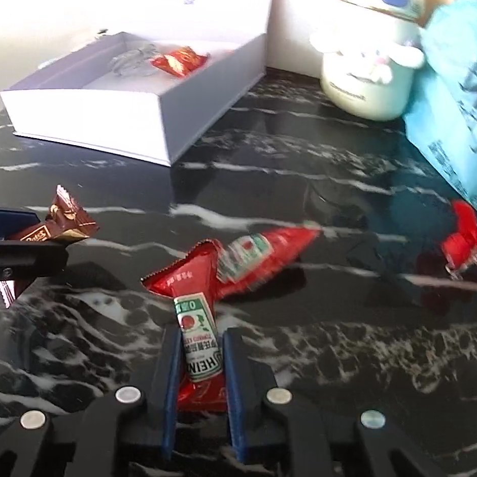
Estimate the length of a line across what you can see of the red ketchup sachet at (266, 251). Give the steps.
True span ~ 2.3 cm
Endpoints: (261, 233), (273, 276)
Apparent span = sqrt((273 - 261)**2 + (276 - 233)**2) = 45 px
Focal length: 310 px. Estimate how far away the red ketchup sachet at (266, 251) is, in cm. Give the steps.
Distance from the camera = focal length * true span / apparent span = 310 * 2.3 / 45 = 15.8 cm
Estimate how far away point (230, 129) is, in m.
0.26
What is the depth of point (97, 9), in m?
0.51
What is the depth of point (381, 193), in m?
0.20
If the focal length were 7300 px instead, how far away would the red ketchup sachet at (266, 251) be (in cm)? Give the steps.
Distance from the camera = focal length * true span / apparent span = 7300 * 2.3 / 45 = 373.1 cm
